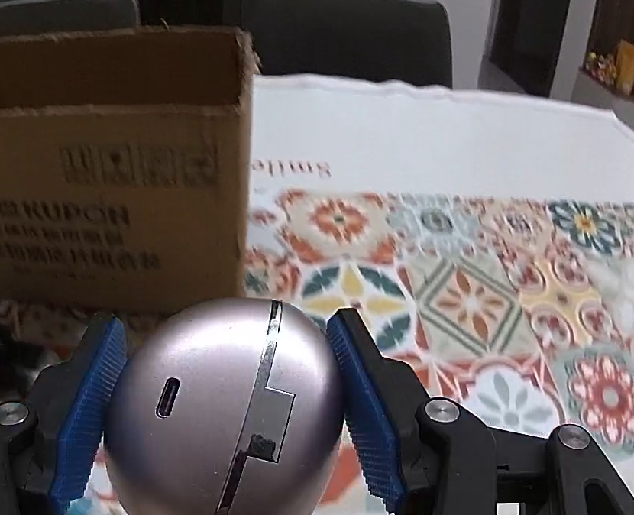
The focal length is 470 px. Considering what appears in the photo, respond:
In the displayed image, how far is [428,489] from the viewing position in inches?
2.79

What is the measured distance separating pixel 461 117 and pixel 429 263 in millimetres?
315

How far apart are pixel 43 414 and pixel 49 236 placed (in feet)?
0.66

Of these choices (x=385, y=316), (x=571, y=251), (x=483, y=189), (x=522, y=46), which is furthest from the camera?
(x=522, y=46)

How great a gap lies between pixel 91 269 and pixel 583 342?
35.3cm

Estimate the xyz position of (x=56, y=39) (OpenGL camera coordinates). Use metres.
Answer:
(-0.191, 0.163, -0.286)

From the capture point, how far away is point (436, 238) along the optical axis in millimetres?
396

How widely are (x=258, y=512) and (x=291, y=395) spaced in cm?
2.6

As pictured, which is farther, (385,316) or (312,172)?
(312,172)

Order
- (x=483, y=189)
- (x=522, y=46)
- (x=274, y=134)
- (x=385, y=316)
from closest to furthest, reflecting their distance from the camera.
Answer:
(x=385, y=316) < (x=483, y=189) < (x=274, y=134) < (x=522, y=46)

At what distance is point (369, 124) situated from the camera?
0.55 meters

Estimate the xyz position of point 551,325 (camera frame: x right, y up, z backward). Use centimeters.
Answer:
(18.4, -5.6, -33.1)

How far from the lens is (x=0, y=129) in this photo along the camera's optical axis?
0.19 meters

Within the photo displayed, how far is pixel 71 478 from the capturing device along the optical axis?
0.07 m

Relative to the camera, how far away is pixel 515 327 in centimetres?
32.8

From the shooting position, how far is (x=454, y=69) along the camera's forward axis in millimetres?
1489

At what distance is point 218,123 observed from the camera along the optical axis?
20.3 centimetres

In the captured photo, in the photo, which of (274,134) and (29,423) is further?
(274,134)

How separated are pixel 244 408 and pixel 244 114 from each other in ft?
0.51

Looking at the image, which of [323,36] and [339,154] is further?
[323,36]

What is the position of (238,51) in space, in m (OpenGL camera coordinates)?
(-0.053, 0.147, -0.312)

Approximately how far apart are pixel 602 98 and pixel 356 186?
7.704 ft

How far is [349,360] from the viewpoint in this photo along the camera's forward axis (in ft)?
0.34
